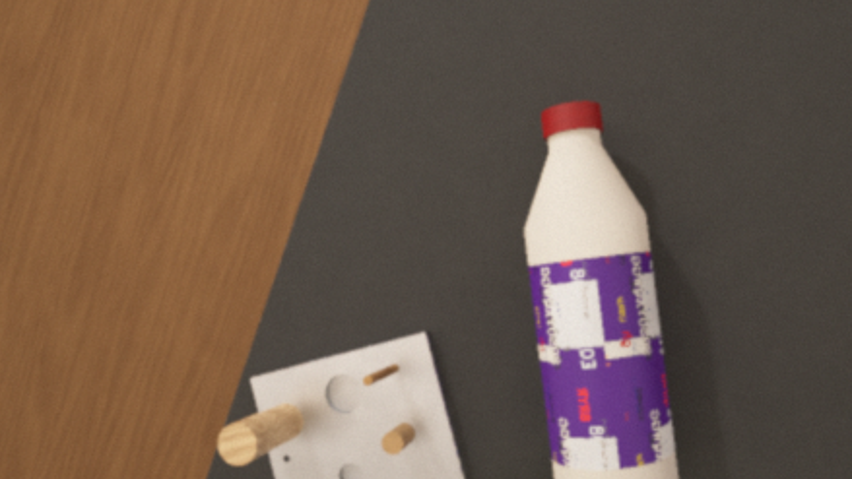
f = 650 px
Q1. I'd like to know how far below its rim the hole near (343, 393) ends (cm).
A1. 0.5

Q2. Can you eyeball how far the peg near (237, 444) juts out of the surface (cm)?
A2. 5.1

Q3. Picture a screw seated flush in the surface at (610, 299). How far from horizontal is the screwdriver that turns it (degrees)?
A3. 74

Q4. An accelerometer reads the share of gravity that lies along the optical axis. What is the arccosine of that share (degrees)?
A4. 16

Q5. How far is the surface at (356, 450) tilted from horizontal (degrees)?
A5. 0

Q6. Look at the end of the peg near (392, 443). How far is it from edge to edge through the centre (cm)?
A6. 1.2

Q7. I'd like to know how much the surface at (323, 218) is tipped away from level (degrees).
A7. 0

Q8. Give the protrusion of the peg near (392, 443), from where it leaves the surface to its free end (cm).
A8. 2.1

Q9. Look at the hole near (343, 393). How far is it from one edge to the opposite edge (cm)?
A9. 2.3

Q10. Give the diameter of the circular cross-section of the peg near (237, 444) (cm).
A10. 2.2

